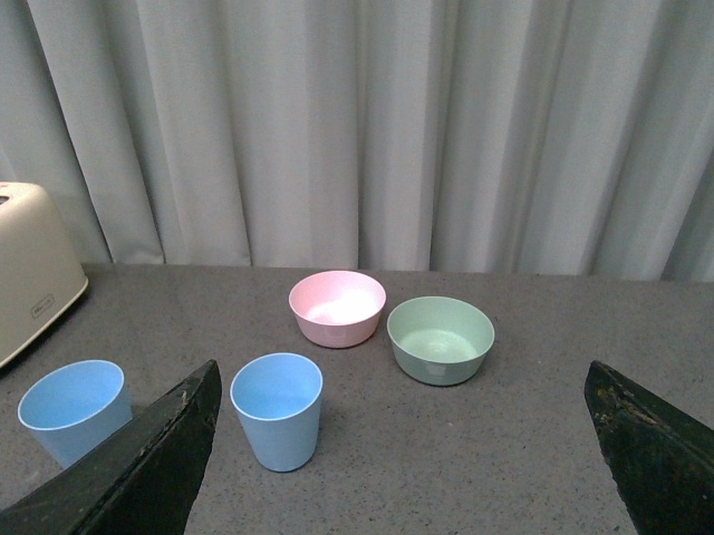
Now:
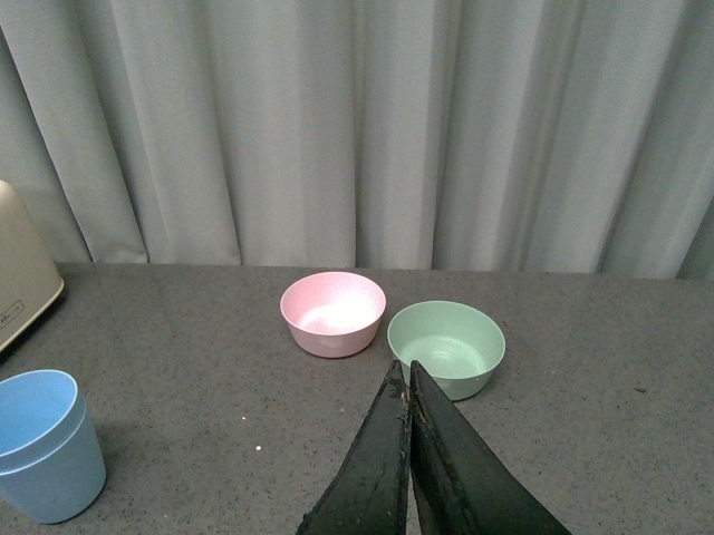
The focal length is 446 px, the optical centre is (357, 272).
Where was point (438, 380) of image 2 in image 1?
[432, 365]
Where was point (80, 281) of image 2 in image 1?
[102, 280]
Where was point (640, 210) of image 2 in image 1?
[624, 215]
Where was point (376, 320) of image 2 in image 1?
[377, 313]
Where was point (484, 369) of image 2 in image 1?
[474, 356]
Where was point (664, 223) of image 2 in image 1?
[646, 228]
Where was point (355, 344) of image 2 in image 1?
[357, 336]
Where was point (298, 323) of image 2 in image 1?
[305, 315]
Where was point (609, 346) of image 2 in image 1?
[593, 339]
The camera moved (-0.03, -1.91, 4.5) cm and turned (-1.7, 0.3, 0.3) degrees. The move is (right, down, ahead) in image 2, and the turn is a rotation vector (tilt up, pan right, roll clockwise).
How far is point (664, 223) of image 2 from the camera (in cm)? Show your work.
Match in image 1: (646, 228)
Lens distortion: small
With the camera's turn undone = (646, 228) rotated by (1.7, -0.3, -0.3) degrees = (643, 213)
Disparity in x = 643 - 664 = -21 px
Pixels from centre = 643 - 357 = 286 px
Depth = (focal length * move right - pixels from centre * move ahead) / disparity = (446 * (-0.03) - 286 * 4.5) / (-21) = (-13.38 - 1287) / (-21) = -1300.38 / (-21) = 61.9 cm
